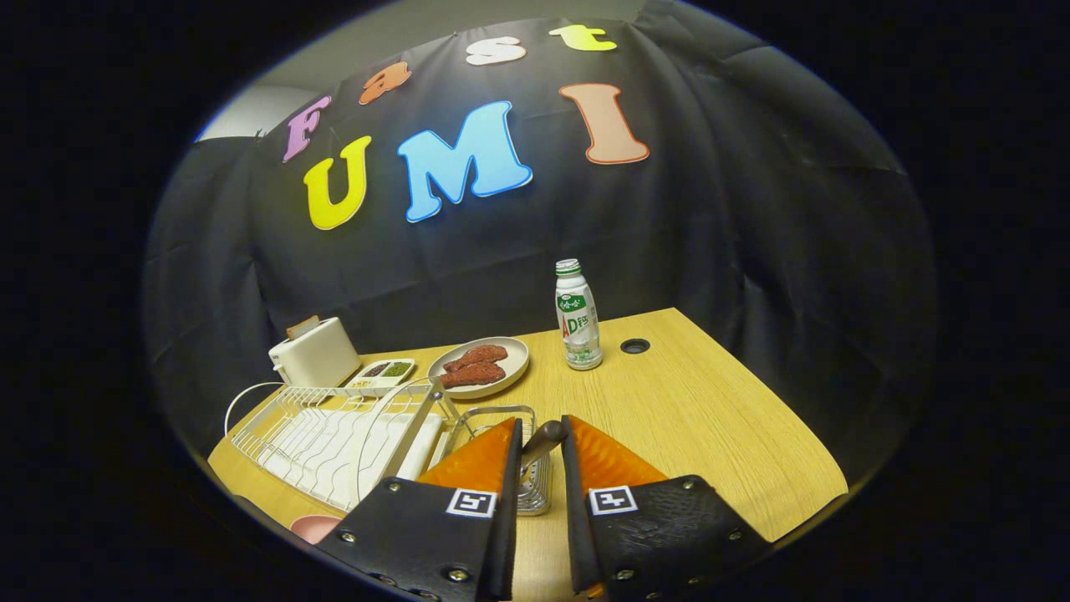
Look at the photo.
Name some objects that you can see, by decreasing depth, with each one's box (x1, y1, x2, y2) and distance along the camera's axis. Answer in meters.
1. reddish brown meat: [443, 344, 507, 373]; 0.531 m
2. blue letter M: [397, 101, 532, 222]; 0.507 m
3. white plate: [427, 337, 529, 400]; 0.499 m
4. reddish brown meat: [441, 362, 506, 389]; 0.456 m
5. white green bottle: [555, 258, 603, 370]; 0.392 m

